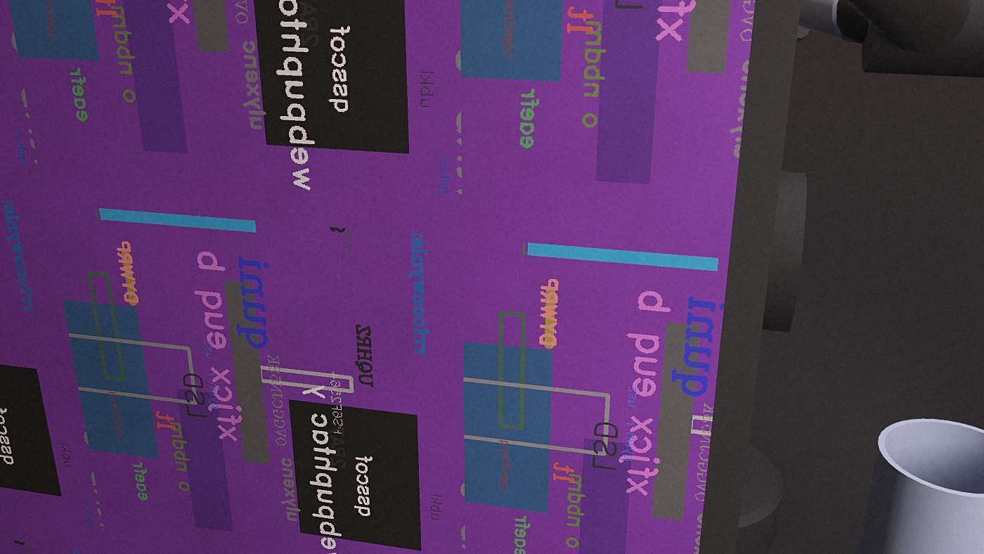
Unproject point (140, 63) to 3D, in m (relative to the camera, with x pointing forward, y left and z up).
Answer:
(0.231, 0.085, 0.051)

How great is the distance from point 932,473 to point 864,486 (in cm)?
10.3

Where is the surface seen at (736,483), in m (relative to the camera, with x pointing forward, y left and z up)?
(0.237, -0.060, -0.051)

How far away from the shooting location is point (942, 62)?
2.395 feet

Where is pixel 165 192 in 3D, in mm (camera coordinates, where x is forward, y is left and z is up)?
(243, 82, 21)

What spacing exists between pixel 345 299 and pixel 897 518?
341 millimetres

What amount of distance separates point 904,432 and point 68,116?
0.431m

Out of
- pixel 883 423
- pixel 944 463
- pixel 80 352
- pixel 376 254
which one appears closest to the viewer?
pixel 376 254

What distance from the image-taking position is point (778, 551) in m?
0.552

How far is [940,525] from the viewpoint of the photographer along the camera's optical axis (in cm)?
45.0

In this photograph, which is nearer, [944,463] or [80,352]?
[80,352]

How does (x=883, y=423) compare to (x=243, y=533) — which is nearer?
(x=243, y=533)

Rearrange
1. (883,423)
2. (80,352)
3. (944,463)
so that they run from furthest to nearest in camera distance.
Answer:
1. (883,423)
2. (944,463)
3. (80,352)

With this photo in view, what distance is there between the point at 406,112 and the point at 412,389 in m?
0.072

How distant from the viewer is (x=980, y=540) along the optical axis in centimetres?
44.8

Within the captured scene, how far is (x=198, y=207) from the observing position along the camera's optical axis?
0.242 metres

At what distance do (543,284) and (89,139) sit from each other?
0.394ft

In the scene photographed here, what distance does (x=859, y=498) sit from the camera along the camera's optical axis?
60.0 cm

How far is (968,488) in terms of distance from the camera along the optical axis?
50.5 centimetres

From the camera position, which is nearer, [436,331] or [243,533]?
[436,331]

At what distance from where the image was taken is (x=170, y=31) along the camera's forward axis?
0.226 meters

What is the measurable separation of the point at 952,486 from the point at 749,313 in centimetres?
35.9

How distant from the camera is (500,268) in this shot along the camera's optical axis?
0.754 feet
